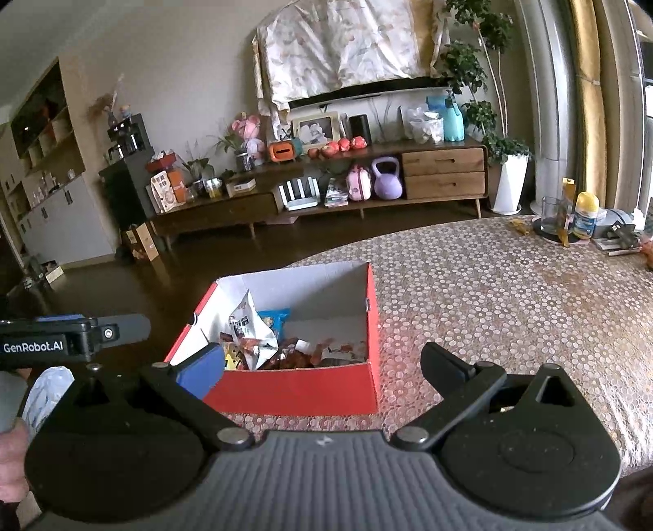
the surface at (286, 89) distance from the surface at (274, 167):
0.54 meters
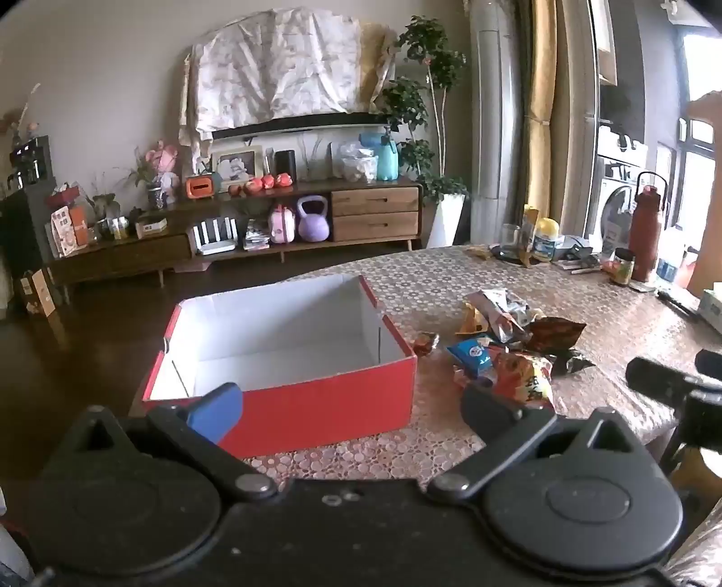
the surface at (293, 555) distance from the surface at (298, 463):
0.33 meters
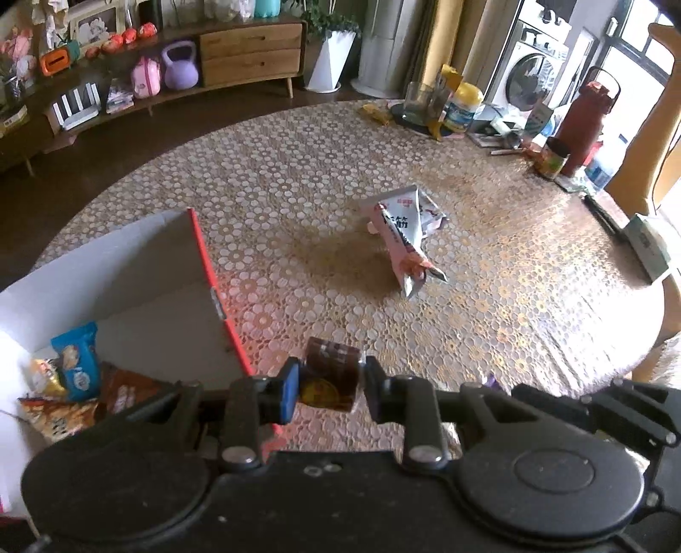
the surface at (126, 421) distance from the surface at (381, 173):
0.48 meters
